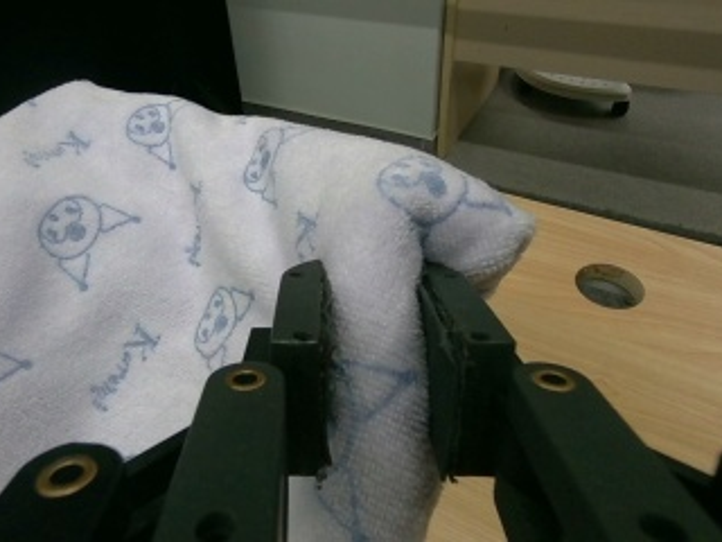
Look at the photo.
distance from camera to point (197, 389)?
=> Roughly 112 millimetres.
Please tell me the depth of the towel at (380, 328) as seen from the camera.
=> Roughly 90 millimetres.
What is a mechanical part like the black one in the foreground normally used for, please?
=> It is normally used for grasping and holding objects.
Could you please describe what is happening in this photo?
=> A black two-jawed gripper is pinching a fold of white fabric printed with blue cartoon faces and lettering. Behind it are a light wood-coloured surface with a round hole, a pale panel and a grey floor area.
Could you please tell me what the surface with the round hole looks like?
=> It is a smooth, light wood-coloured surface with visible grain.
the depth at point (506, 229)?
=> Roughly 101 millimetres.
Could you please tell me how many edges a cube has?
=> Twelve edges
